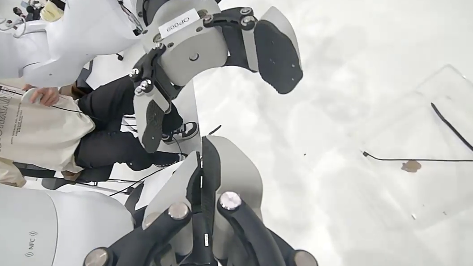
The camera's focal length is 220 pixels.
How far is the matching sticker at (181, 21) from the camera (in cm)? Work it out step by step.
Actual span ≈ 3.5 cm
Edges: (159, 33), (197, 13)
Span in the image = sqrt((197 - 159)^2 + (33 - 13)^2) = 43 px
Distance from the camera = focal length * actual span / span in the image = 220 * 3.5 / 43 = 17.9 cm
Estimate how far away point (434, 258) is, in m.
0.16
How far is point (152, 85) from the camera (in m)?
0.17
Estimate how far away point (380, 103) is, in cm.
21.0
